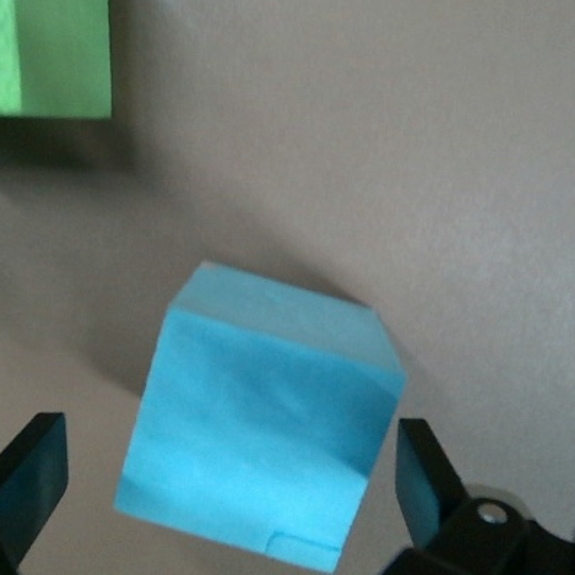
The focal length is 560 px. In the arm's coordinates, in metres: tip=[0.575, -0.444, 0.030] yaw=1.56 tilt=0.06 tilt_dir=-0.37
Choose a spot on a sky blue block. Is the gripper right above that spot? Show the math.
Sky blue block: pixel (264, 439)
Spot straight below the gripper: (232, 445)
Error right in the image ≈ 0.010 m
Error up in the image ≈ 0.014 m
Image right, in the arm's axes = (cos(yaw), sin(yaw)) = (cos(1.56), sin(1.56)) = (0.011, 1.000)
Image up, in the arm's axes = (-sin(yaw), cos(yaw)) = (-1.000, 0.011)
Move = error right × image right + error up × image up = 0.010 × (0.011, 1.000) + 0.014 × (-1.000, 0.011) = (-0.014, 0.010) m
New position = tip + move = (0.575, -0.444) + (-0.014, 0.010) = (0.561, -0.434) m
Distance to move = √((-0.014)² + 0.010²) = 0.017 m
Lined up (within 0.02 m)? 0.017 < 0.02, so yes
